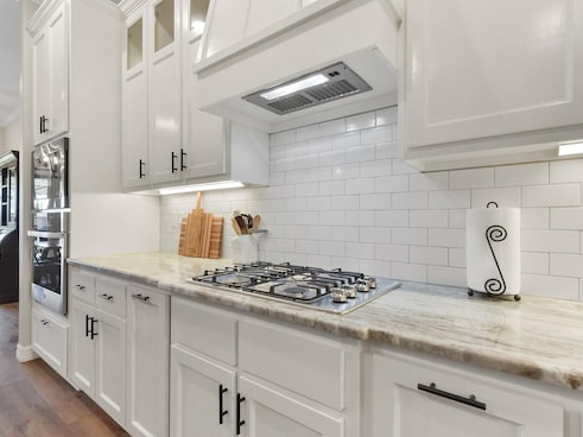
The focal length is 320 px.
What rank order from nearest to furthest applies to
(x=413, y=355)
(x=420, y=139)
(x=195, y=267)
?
(x=413, y=355) < (x=420, y=139) < (x=195, y=267)

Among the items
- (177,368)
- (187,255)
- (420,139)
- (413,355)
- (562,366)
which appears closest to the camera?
(562,366)

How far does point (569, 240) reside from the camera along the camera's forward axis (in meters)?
1.08

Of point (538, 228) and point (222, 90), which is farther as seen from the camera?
point (222, 90)

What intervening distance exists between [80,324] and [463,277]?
2.19 m

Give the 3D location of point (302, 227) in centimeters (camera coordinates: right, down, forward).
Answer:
(6, 5, 177)

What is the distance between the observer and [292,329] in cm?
97

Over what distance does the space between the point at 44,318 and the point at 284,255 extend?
2.01m

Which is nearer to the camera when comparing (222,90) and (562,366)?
(562,366)

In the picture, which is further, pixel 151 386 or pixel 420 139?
pixel 151 386

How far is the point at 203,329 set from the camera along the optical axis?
123cm

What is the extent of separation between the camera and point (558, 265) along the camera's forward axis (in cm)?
110

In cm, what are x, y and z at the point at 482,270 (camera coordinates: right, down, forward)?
(67, 18, 111)

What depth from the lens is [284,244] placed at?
184 cm

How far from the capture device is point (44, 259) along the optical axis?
2426 millimetres

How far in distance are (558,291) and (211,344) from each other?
1246 millimetres

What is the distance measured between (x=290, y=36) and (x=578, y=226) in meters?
1.20

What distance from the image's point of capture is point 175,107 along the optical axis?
6.54ft

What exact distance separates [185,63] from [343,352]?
5.99ft

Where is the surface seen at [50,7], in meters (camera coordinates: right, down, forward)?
(-1.79, -1.56, 2.43)

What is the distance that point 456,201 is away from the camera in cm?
129

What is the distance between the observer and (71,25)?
2.24 metres

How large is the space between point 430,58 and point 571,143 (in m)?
0.48
